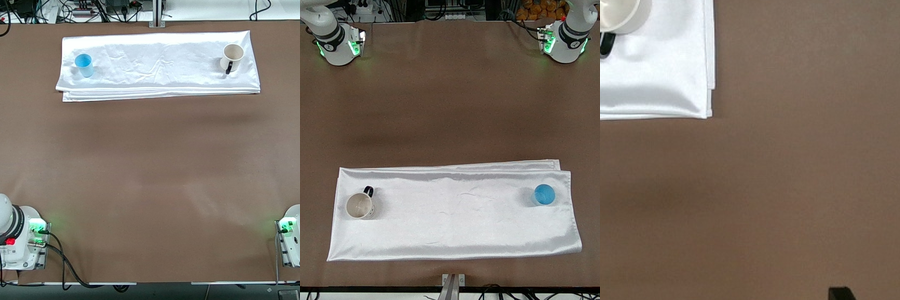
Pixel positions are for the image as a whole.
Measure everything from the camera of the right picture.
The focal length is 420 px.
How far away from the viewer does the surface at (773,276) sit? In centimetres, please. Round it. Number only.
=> 63
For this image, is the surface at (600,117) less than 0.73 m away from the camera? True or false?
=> true
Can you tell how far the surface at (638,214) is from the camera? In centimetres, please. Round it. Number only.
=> 61
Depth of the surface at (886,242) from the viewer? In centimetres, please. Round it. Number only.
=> 63
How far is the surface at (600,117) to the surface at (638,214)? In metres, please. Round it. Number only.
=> 0.15
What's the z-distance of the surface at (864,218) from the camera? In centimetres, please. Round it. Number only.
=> 62
